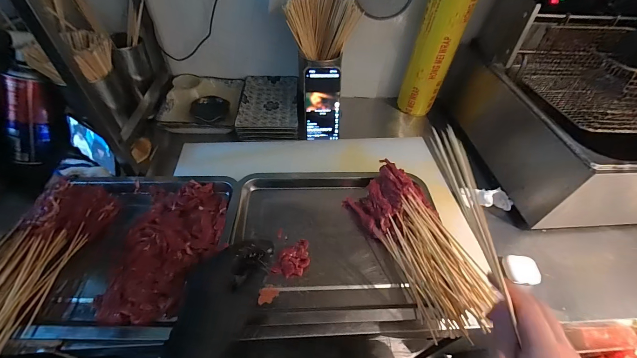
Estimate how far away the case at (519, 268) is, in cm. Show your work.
Edges: (504, 270), (539, 270)
True span across the line of sight ≈ 5.7 cm
Apparent span = 539 − 504 = 35 px
Focal length ≈ 280 px
Depth = focal length × true span ÷ apparent span = 280 × 5.7 ÷ 35 = 45.6 cm
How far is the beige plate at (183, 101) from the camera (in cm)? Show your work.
Edges: (160, 107), (238, 107)
True span across the line of sight ≈ 19.0 cm
Apparent span = 238 − 160 = 78 px
Depth = focal length × true span ÷ apparent span = 280 × 19.0 ÷ 78 = 68.2 cm
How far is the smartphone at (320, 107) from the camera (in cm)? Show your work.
Edges: (322, 66), (322, 139)
True span across the line of sight ≈ 16.2 cm
Apparent span = 139 − 66 = 73 px
Depth = focal length × true span ÷ apparent span = 280 × 16.2 ÷ 73 = 62.1 cm
